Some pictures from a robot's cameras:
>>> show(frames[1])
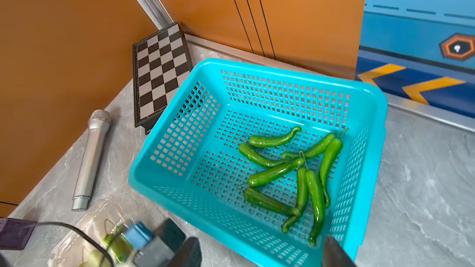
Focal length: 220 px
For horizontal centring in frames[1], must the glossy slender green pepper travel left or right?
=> left
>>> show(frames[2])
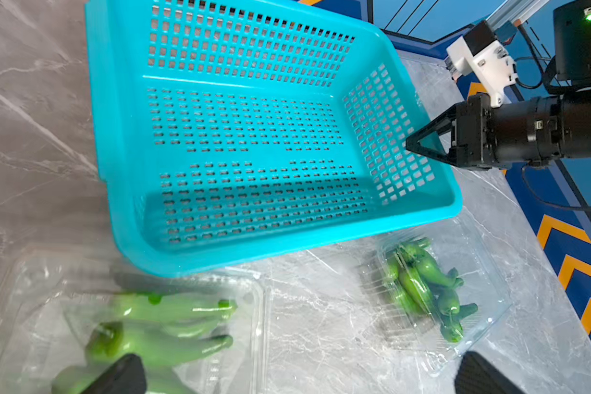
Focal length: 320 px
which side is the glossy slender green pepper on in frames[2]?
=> left
